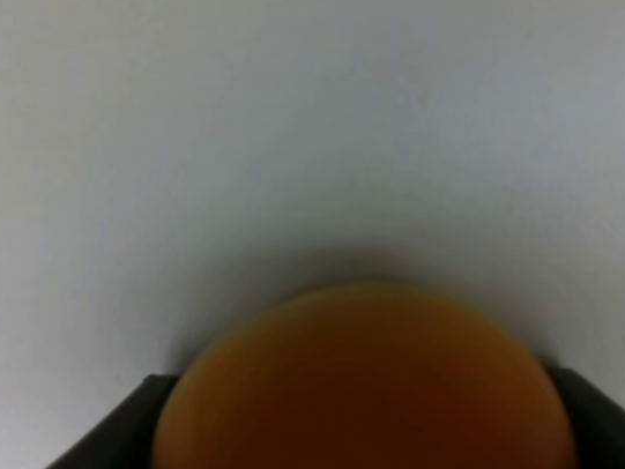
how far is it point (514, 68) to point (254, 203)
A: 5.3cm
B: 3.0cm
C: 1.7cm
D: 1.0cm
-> A: 5.3cm
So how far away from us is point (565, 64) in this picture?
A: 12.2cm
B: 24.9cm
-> A: 12.2cm
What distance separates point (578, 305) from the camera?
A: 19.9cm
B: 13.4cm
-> B: 13.4cm
